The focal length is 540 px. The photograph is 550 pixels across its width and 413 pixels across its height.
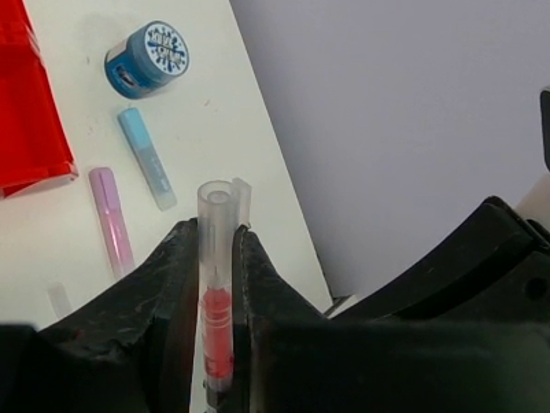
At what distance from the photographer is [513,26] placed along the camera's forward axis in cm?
64.1

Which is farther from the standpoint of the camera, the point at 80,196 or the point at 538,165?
the point at 538,165

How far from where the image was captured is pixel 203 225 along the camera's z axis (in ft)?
0.482

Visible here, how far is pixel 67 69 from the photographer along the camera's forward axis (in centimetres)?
53.7

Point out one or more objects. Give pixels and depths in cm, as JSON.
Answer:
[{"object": "blue-patterned round roll", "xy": [148, 59], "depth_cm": 53.7}]

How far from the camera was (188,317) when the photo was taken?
0.120 meters

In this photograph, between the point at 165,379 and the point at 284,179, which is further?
the point at 284,179

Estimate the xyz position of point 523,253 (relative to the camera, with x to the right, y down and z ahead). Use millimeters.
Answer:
(87, 16, 195)

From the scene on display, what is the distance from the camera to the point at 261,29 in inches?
32.12

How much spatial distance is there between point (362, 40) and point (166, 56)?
0.306 metres

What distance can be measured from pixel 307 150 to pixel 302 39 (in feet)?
0.543

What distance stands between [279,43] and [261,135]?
0.493 ft

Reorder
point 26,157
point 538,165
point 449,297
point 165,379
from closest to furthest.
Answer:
point 165,379 → point 449,297 → point 26,157 → point 538,165

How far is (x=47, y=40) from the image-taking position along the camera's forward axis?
1.723ft

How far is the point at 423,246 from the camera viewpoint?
2.532 feet

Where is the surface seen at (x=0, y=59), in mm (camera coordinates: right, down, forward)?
(-231, -123, 431)

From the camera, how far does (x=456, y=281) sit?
196mm

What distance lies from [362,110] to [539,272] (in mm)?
609
